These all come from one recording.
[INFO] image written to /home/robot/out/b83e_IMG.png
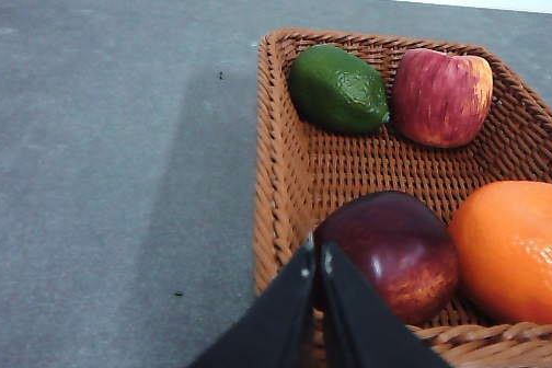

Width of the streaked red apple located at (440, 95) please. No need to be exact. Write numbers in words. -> Sixty-eight millimetres.
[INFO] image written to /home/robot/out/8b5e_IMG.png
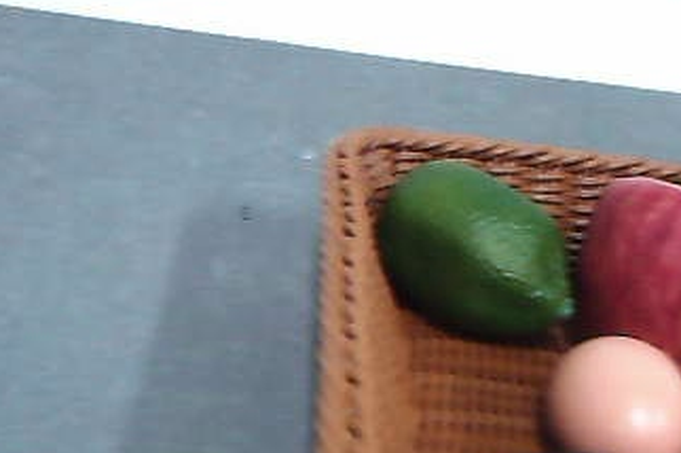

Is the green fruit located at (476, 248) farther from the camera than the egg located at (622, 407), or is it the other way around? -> The green fruit.
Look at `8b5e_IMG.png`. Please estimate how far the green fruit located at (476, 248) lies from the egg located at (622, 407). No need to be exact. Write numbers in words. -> Eighty-seven millimetres.
